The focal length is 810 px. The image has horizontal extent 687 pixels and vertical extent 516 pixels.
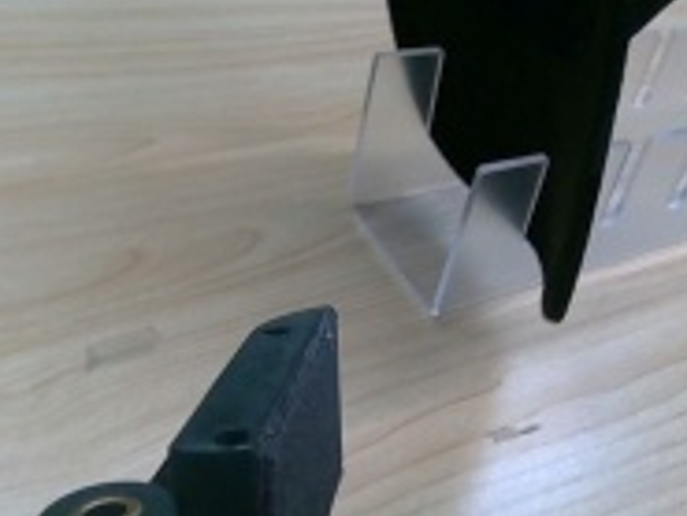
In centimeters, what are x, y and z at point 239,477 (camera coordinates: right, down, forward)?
(-0.9, 2.0, 7.3)

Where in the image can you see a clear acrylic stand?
(462, 217)

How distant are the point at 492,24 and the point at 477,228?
0.215 ft

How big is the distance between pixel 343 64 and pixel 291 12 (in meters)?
0.05

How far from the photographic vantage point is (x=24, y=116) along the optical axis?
0.34m

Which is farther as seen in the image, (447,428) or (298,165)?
(298,165)

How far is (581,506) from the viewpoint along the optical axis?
240mm

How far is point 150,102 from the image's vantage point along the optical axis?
0.36 m

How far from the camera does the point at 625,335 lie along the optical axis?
299mm

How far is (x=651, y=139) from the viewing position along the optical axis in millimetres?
278

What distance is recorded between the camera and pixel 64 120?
0.34 m

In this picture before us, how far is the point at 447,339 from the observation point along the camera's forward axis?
28.3 centimetres

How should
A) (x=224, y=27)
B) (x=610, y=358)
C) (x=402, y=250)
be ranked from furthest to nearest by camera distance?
(x=224, y=27)
(x=402, y=250)
(x=610, y=358)

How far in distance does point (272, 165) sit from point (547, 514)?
18.0 cm

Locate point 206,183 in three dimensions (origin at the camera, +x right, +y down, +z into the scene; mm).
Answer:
(-52, -28, 325)

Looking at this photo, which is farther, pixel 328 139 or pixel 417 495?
pixel 328 139

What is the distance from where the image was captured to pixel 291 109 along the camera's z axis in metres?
0.37

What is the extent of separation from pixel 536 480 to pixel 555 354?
0.187 ft
